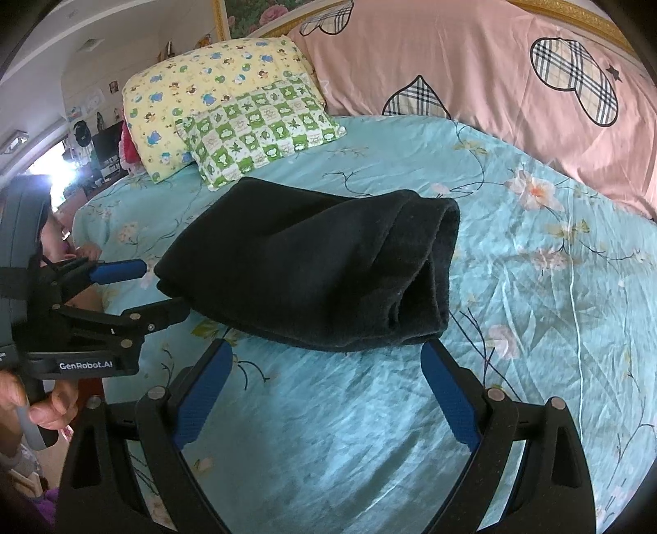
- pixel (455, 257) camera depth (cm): 23.0
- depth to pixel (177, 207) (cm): 43.5
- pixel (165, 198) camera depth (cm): 47.3
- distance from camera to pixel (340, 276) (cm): 16.3
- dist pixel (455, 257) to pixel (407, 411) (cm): 15.6
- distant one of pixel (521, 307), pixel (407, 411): pixel (521, 307)
